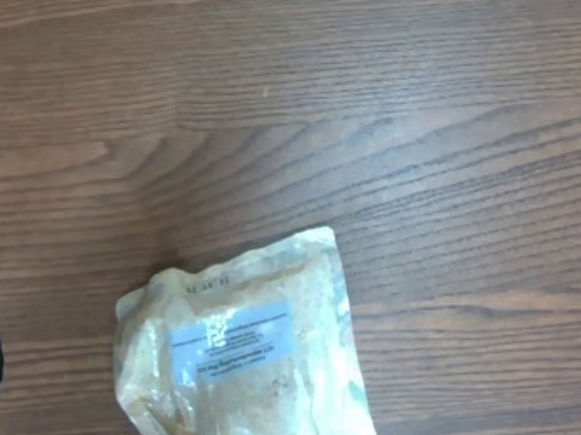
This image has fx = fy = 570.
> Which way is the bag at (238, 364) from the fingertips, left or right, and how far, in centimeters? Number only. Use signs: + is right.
-2.9
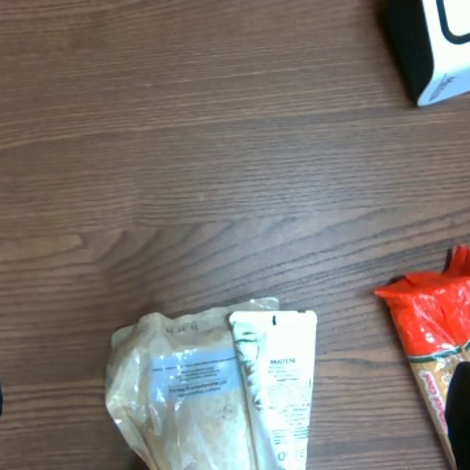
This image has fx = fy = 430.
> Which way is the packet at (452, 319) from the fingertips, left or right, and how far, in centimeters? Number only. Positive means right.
18.5
